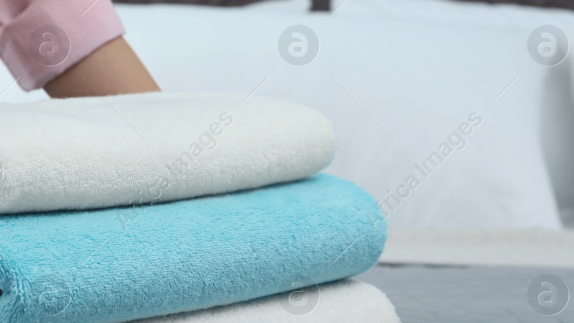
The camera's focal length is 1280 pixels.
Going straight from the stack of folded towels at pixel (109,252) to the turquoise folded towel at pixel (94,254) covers 0.4 in.
